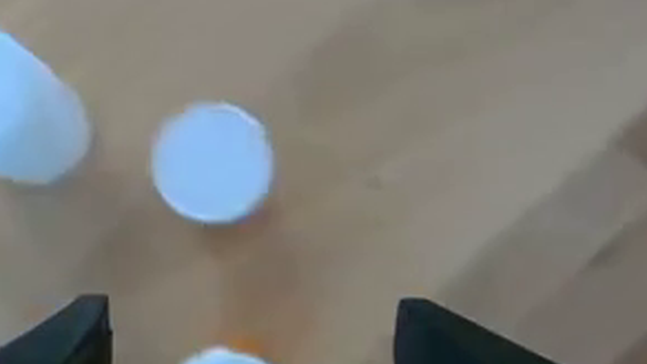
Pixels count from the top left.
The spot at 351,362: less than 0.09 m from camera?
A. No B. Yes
A
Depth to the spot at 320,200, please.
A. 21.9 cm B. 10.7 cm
A
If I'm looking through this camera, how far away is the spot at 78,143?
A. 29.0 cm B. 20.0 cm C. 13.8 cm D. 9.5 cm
B
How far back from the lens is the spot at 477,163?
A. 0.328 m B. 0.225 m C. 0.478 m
B
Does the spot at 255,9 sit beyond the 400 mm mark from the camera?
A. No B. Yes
A
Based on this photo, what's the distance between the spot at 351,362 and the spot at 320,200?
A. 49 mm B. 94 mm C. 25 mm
A
